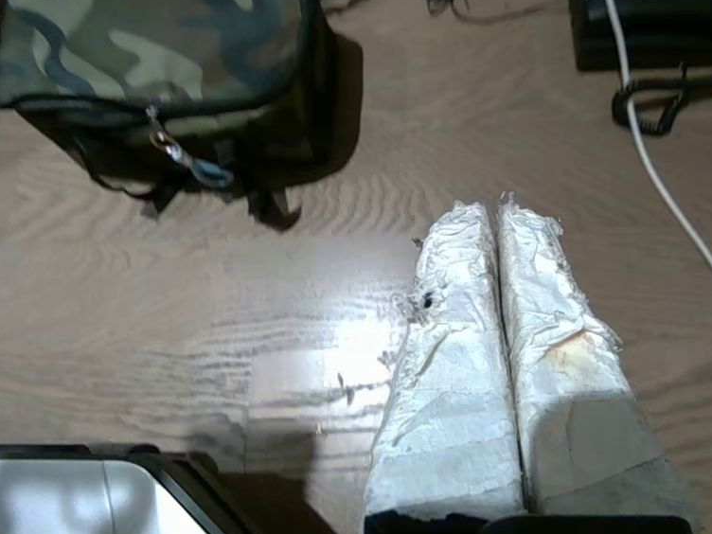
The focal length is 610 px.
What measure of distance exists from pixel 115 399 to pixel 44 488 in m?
0.29

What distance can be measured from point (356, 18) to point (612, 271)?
18.05 inches

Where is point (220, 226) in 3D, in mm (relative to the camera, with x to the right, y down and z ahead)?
(-157, -47, 752)

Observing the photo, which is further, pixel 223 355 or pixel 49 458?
pixel 223 355

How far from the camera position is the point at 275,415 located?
26.74 inches

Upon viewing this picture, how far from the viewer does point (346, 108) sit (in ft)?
2.52

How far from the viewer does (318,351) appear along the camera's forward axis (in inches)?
27.18

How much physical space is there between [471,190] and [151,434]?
446mm

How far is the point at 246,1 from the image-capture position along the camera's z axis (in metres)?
0.63

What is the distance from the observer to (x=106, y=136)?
0.65 meters

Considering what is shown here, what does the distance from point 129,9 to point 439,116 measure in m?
0.35

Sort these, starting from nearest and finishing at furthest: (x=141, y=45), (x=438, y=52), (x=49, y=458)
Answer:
(x=49, y=458), (x=141, y=45), (x=438, y=52)

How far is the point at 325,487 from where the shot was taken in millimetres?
649

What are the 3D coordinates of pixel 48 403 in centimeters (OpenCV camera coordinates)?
(-33.6, 15.1, 72.8)

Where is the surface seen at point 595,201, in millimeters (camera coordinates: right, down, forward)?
(277, -76, 678)

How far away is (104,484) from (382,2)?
64.7 cm

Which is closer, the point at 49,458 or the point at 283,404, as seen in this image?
the point at 49,458

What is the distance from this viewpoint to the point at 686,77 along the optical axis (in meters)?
0.69

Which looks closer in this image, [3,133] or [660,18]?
[660,18]

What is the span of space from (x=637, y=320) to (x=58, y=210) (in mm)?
695

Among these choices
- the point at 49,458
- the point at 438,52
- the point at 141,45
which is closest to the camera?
the point at 49,458

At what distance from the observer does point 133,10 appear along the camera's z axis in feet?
2.08

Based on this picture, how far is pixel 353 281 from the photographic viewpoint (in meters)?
0.71
